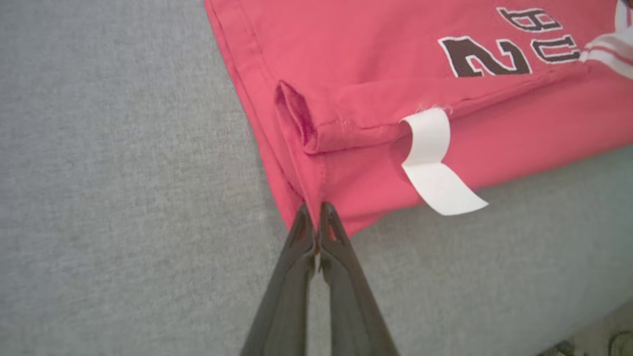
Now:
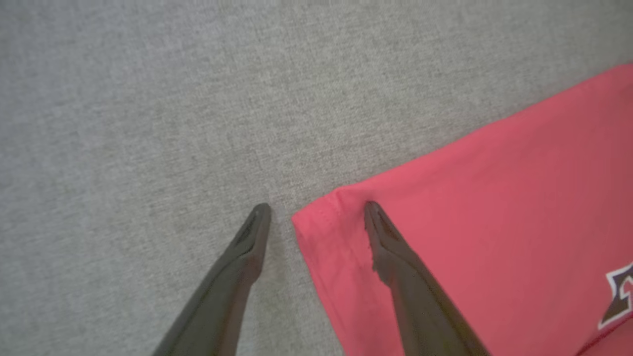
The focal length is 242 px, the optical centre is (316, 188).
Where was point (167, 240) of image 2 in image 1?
[106, 49]
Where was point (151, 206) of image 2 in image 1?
[103, 30]
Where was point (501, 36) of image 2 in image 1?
out of view
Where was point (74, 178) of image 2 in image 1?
[61, 11]
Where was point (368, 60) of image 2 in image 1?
out of view
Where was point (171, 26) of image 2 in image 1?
out of view
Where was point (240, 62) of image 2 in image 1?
out of view
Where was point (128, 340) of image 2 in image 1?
[48, 111]
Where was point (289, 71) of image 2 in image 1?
out of view
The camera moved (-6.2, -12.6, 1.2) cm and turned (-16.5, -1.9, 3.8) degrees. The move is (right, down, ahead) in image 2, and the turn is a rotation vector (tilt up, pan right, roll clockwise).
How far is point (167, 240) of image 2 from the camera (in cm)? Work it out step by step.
Same point in image 1: (106, 49)
Lens distortion: too large to triangulate
Estimated depth ≈ 9.6 cm
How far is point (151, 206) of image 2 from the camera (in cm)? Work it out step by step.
Same point in image 1: (103, 30)
Lens distortion: too large to triangulate
Estimated depth ≈ 9.5 cm
